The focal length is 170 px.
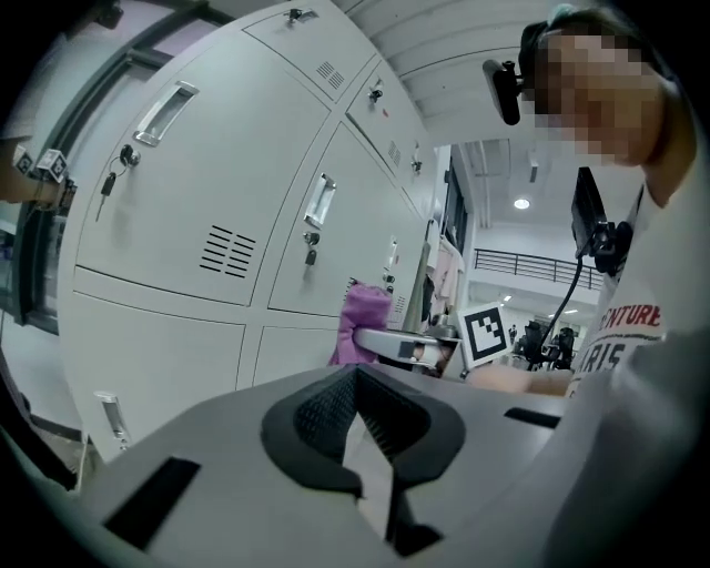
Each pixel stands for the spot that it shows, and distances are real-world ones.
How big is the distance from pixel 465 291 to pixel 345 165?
19.156 feet

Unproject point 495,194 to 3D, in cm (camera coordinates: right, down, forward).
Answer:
(425.4, -270.7, 386.6)

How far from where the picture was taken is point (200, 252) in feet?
0.57

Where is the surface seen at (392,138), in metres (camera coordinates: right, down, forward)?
(0.116, -0.460, 0.426)

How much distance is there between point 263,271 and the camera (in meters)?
0.25

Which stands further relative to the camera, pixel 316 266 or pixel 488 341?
pixel 316 266

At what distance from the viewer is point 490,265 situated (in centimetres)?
486.0

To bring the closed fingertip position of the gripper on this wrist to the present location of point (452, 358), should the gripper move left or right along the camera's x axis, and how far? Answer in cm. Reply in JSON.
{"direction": "right", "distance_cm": 10.0}

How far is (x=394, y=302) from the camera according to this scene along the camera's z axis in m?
0.61

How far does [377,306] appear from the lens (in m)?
0.20

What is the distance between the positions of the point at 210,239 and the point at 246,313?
0.404 feet

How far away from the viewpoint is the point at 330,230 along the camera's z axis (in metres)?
0.33

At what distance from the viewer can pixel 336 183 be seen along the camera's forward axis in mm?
319

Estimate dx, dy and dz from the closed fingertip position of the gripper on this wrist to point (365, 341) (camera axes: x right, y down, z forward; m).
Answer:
(0.005, 0.019, 0.092)

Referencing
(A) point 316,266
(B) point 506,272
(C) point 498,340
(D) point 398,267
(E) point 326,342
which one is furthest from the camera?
(B) point 506,272

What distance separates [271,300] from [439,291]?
1385mm

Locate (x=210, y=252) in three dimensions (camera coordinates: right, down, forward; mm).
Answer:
(-197, -42, 183)

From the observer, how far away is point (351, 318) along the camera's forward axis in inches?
7.88

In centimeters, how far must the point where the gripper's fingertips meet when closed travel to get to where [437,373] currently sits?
12.4

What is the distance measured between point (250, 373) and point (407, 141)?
826 mm

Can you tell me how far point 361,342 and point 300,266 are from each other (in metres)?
0.18

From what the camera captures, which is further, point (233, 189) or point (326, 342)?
point (326, 342)

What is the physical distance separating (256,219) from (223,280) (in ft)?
0.34

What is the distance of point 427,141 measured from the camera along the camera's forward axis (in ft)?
2.10

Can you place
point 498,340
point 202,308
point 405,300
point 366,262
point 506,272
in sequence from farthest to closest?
point 506,272 → point 405,300 → point 366,262 → point 202,308 → point 498,340

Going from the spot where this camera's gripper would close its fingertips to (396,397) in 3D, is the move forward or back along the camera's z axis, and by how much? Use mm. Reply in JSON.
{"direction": "back", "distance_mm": 39}

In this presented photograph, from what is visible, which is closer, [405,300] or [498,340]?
[498,340]
